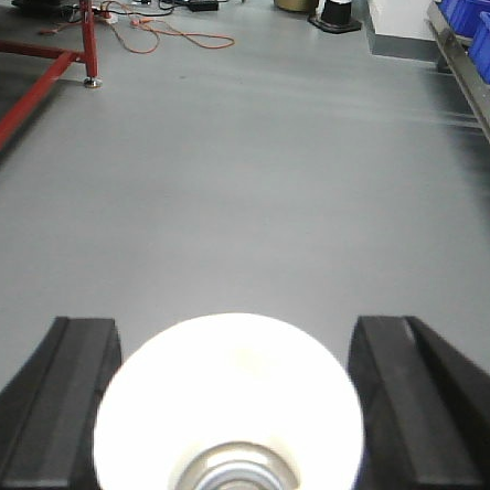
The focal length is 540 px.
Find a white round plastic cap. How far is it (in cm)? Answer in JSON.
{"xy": [224, 379], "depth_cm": 13.8}
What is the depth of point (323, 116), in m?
2.37
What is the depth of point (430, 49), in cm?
275.2
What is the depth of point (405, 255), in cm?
174.2
